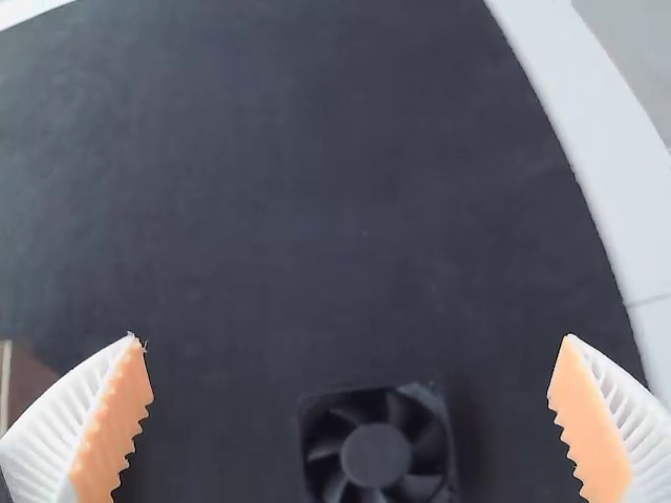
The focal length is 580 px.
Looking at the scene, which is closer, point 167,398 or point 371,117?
point 167,398

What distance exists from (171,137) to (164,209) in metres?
0.087

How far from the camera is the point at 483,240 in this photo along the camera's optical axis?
0.438m

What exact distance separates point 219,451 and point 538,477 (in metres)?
0.218

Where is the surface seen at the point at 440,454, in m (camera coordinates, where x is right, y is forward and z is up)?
(0.059, 0.332, -0.116)

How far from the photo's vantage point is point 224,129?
0.522 metres

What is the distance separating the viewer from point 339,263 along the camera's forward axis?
1.438 ft

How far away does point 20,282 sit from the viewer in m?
0.455

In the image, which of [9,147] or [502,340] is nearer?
[502,340]

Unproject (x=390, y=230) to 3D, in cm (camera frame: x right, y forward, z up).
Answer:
(3.7, 45.0, 2.6)

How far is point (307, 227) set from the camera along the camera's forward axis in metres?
0.457

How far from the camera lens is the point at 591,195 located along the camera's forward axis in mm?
464

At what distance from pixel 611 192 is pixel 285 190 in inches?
11.38

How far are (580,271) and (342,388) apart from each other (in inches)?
7.99

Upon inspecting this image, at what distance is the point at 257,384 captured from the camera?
15.54 inches

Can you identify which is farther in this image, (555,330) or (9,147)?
(9,147)

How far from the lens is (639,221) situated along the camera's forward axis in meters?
0.447
